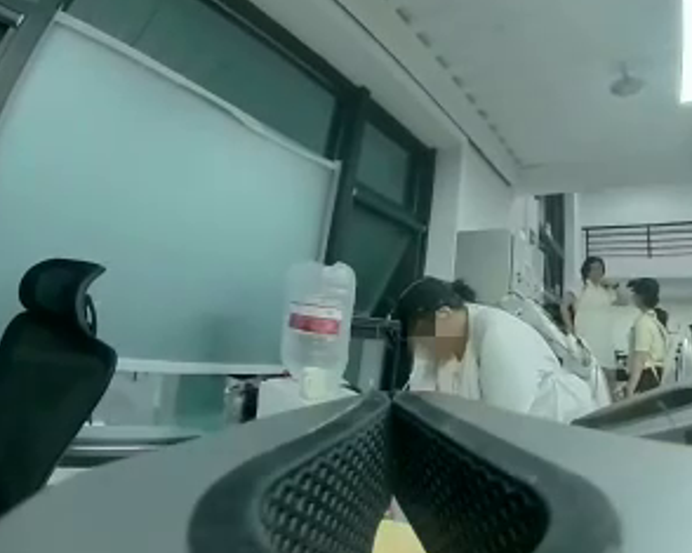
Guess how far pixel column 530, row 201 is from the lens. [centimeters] Roughly 392.2 centimeters.
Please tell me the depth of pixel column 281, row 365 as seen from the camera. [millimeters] It's about 1861 millimeters away.
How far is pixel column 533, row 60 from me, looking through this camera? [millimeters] Approximately 1826 millimeters.
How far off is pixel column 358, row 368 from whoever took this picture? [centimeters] 268.7 centimeters or so.
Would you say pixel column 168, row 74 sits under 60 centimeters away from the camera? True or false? false
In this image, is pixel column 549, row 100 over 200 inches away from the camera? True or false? false
